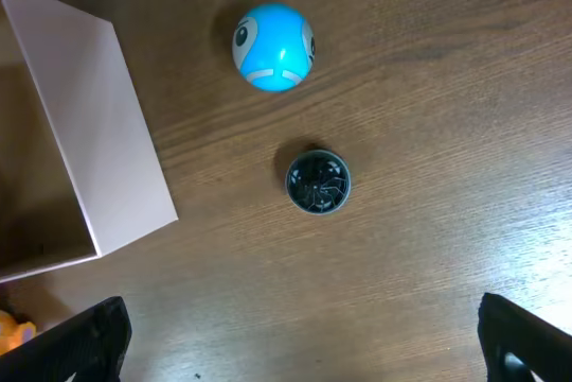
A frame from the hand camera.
State the position of the smaller dark round disc relative to the fingertips of the gripper as x, y, z values in millimeters, with the camera axes being x right, y up, z backward. (18, 45, -179)
Please provide the x, y, z coordinates, in millimeters, of the blue rounded toy in a frame centered at the closed fingertips of the gripper and aligned with the camera (x right, y up, z backward). (-14, 132, -133)
